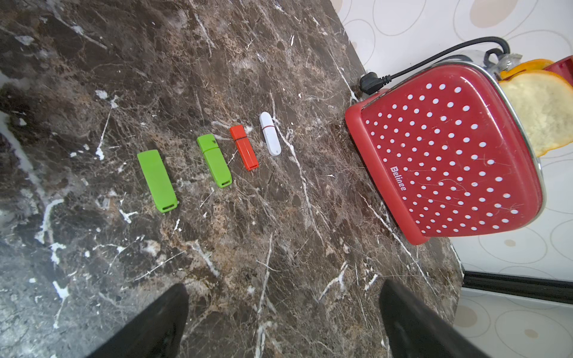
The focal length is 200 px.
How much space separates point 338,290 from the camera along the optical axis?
288mm

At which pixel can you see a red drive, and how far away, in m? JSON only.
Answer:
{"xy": [244, 152], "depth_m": 0.251}

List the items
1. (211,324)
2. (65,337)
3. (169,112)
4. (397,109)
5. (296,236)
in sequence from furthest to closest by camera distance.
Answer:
(397,109), (296,236), (169,112), (211,324), (65,337)

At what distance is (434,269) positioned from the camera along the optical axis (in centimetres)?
43.5

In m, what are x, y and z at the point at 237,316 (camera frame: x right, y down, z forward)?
(-0.052, 0.136, 0.211)

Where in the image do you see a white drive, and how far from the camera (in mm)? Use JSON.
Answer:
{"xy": [270, 133], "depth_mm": 278}

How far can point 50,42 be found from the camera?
182 mm

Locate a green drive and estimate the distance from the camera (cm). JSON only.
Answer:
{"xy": [158, 181], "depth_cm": 19.4}

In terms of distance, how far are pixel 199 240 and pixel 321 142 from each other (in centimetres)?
23.2

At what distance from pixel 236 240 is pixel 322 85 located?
299 millimetres

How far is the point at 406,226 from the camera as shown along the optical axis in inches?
14.47

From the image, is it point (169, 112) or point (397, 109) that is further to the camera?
point (397, 109)

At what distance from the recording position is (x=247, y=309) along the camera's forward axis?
0.715ft

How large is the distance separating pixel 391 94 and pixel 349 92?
12.4cm

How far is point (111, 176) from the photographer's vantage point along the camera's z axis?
7.18 inches

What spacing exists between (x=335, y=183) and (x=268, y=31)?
26.2 cm

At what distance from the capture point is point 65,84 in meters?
0.18

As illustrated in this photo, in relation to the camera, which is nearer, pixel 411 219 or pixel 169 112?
pixel 169 112

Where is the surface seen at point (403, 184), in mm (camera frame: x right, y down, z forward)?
(199, 10, 341)

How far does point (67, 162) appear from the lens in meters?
0.17
